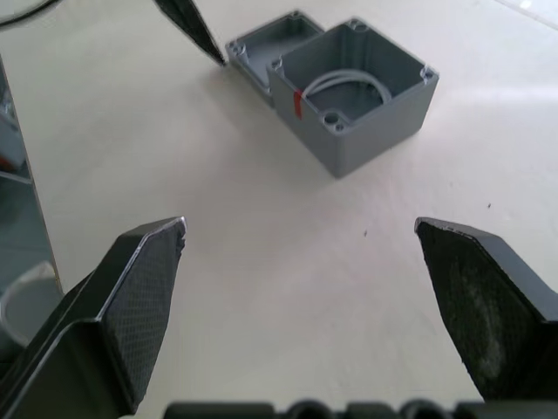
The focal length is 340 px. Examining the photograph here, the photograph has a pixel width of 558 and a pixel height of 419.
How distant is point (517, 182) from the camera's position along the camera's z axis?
187 millimetres

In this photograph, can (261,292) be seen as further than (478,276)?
Yes

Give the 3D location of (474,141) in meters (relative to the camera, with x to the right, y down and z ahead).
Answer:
(0.121, -0.040, 0.206)

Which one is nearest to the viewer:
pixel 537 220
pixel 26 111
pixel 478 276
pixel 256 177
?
pixel 478 276

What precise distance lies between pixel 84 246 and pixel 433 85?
0.237 m

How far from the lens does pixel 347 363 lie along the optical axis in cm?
15.6

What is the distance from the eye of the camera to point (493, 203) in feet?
0.603

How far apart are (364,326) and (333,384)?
0.030 metres

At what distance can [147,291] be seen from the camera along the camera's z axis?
7.5 cm

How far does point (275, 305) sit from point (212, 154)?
117mm

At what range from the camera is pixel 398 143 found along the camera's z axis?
0.713ft

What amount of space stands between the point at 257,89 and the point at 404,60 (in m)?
0.105

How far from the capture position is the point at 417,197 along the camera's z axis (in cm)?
19.6

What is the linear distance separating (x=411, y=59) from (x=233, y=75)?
0.138 metres

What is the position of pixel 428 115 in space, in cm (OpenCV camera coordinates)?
(10.0, -6.0, 22.4)

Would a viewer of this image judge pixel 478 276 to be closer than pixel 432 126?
Yes

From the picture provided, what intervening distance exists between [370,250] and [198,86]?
0.191 metres

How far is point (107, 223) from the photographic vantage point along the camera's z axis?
0.738 ft

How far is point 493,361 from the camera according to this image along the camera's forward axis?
6.8 cm

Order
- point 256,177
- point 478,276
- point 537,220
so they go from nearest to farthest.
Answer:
point 478,276, point 537,220, point 256,177

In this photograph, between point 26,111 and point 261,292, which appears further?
point 26,111

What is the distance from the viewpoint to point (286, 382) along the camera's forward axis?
0.512 feet

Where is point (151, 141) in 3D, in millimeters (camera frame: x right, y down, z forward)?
(-95, -49, 254)
